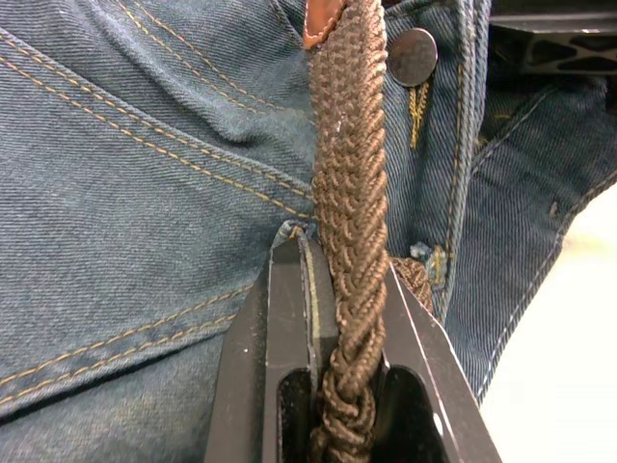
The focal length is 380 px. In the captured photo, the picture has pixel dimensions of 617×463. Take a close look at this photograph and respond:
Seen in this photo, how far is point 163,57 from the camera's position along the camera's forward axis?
0.378ft

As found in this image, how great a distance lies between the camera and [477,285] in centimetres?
11.6

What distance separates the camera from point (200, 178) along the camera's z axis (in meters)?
0.10

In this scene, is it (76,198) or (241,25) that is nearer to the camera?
(76,198)

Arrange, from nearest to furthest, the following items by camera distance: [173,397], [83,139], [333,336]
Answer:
[333,336] → [173,397] → [83,139]

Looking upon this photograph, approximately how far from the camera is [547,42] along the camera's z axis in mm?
98

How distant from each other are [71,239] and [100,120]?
0.04 meters

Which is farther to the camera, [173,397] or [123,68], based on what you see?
[123,68]

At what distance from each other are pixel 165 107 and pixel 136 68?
1.4cm

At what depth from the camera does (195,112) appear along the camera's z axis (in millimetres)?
110

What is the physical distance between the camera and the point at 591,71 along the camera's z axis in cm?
10.8

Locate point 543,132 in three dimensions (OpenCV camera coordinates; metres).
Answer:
(0.082, -0.034, 0.130)

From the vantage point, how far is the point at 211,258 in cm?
9.9

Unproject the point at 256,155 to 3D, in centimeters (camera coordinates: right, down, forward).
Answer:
(-1.4, -2.2, 11.1)

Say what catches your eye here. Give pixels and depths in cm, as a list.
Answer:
- fly button [412, 56]: 10.0 cm
- braided belt [348, 192]: 7.1 cm

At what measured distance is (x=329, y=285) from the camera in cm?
6.8

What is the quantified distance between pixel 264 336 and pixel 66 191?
2.76 inches

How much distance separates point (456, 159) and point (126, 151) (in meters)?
0.09
